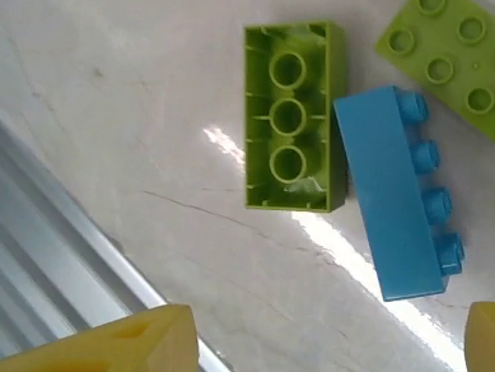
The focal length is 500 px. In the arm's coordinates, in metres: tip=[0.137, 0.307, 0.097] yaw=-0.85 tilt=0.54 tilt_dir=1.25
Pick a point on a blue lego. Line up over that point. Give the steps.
Blue lego: at (405, 209)
Where the gripper would land: (386, 258)
Error right in the image ≈ 0.005 m
Error up in the image ≈ 0.015 m
Image right, in the arm's axes = (cos(yaw), sin(yaw)) = (cos(-0.85), sin(-0.85)) = (0.660, -0.751)
Image up, in the arm's axes = (-sin(yaw), cos(yaw)) = (0.751, 0.660)
Move = error right · image right + error up · image up = 0.005 · (0.660, -0.751) + 0.015 · (0.751, 0.660) = (0.015, 0.006) m
Goal = tip + move = (0.137, 0.307) + (0.015, 0.006) = (0.152, 0.313) m
Distance to move = √(0.015² + 0.006²) = 0.016 m
Lined up already (within 0.02 m)? 0.016 < 0.02, so yes
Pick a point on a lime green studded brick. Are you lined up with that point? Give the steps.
Lime green studded brick: at (447, 42)
Where the gripper would land: (386, 258)
Error right in the image ≈ 0.018 m
Error up in the image ≈ 0.067 m
Image right, in the arm's axes = (cos(yaw), sin(yaw)) = (cos(-0.85), sin(-0.85)) = (0.660, -0.751)
Image up, in the arm's axes = (-sin(yaw), cos(yaw)) = (0.751, 0.660)
Move = error right · image right + error up · image up = 0.018 · (0.660, -0.751) + 0.067 · (0.751, 0.660) = (0.062, 0.031) m
Goal = tip + move = (0.137, 0.307) + (0.062, 0.031) = (0.199, 0.338) m
Distance to move = √(0.062² + 0.031²) = 0.069 m
Lined up (within 0.02 m)? 0.069 ≥ 0.02, so no
